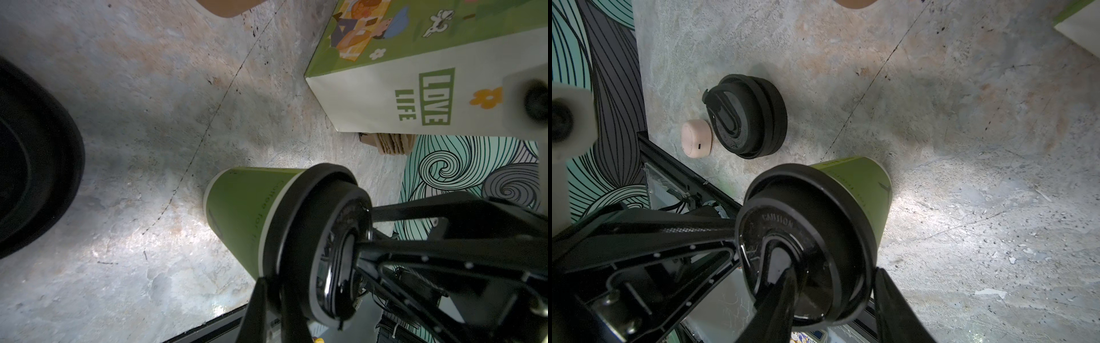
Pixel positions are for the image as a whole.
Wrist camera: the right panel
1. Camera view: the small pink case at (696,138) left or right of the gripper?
For the small pink case at (696,138), it's left.
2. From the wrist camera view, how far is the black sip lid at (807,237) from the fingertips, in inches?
1.0 in.
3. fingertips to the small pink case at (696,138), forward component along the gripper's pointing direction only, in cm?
Roughly 21.6 cm ahead of the tips.
